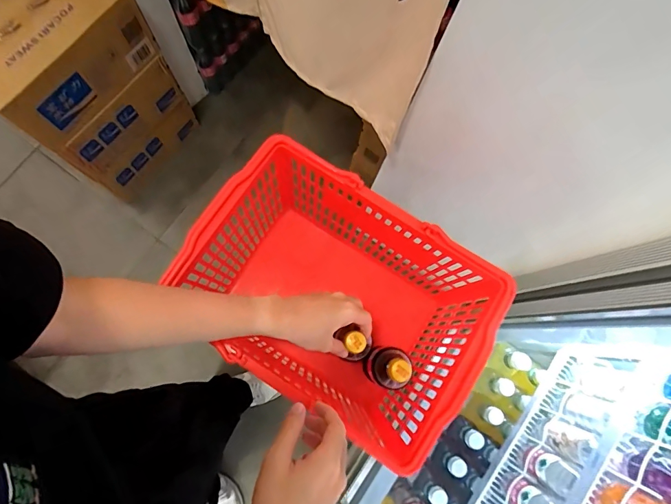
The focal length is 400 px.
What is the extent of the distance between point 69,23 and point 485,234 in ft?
3.378

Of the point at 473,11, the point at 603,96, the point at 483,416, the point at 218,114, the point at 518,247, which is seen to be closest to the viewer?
the point at 473,11

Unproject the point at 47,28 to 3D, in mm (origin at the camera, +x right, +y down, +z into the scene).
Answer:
(-638, -492, 847)

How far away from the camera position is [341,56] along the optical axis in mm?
725

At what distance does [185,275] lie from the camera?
527 millimetres

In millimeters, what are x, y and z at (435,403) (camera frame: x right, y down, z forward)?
(122, 188, 507)

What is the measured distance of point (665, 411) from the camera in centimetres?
69.7

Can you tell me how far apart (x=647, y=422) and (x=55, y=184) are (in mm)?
1906

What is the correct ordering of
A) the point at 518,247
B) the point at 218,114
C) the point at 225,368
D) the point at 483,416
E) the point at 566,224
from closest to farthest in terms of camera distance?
the point at 566,224 → the point at 518,247 → the point at 483,416 → the point at 225,368 → the point at 218,114

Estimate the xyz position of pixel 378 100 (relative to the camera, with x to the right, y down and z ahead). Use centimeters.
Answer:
(8.1, -29.1, 78.1)

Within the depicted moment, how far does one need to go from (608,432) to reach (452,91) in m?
0.643

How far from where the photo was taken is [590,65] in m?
0.558

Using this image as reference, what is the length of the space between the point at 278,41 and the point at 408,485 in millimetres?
1122

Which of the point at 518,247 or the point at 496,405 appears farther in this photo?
the point at 496,405

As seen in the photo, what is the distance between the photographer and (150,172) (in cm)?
142.8

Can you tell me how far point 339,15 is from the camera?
2.061ft

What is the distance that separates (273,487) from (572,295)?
0.652m

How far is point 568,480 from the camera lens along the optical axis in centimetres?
80.1

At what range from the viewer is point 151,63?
1.085 meters

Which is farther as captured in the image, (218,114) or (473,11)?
(218,114)

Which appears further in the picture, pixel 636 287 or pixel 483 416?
pixel 483 416

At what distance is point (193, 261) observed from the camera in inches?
20.74

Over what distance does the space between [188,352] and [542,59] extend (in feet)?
3.984
